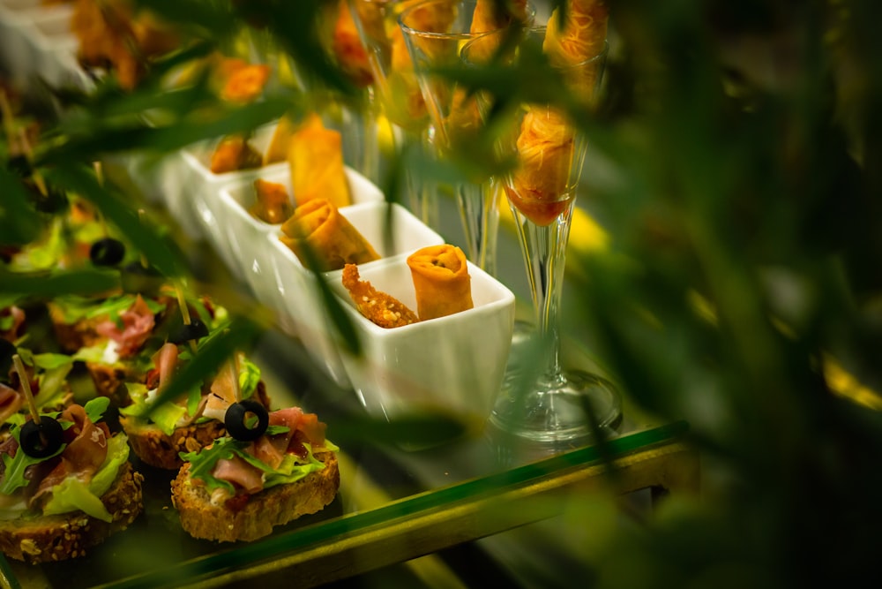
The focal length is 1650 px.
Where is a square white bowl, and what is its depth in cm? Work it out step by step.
Position in the image: (305, 284)
Opposite edges: (291, 327), (404, 208)
Size in the image = √((404 − 291)² + (327 − 208)²) = 164 px
Actual size ≈ 7.0 cm
Depth = focal length × actual size / size in the image = 1650 × 7.0 / 164 = 70.4 cm
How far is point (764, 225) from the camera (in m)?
0.36
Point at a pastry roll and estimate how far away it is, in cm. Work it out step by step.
Position in the image: (542, 163)
Opposite edges: (536, 223), (549, 109)
Size in the image = √((549 − 536)² + (223 − 109)²) = 115 px
Actual size ≈ 4.1 cm
Depth = focal length × actual size / size in the image = 1650 × 4.1 / 115 = 58.8 cm
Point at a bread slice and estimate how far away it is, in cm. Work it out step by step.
Position in the image: (256, 505)
Opposite edges: (182, 517), (339, 487)
Size in the image = √((339 − 182)² + (517 − 487)²) = 160 px
Actual size ≈ 6.0 cm
Depth = focal length × actual size / size in the image = 1650 × 6.0 / 160 = 61.9 cm
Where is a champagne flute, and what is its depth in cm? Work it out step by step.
Position in the image: (543, 252)
Opposite edges: (536, 26), (557, 447)
Size in the image = √((557 − 536)² + (447 − 26)²) = 422 px
Actual size ≈ 15.9 cm
Depth = focal length × actual size / size in the image = 1650 × 15.9 / 422 = 62.2 cm
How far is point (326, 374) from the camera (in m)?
0.70
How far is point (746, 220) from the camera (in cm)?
36.2
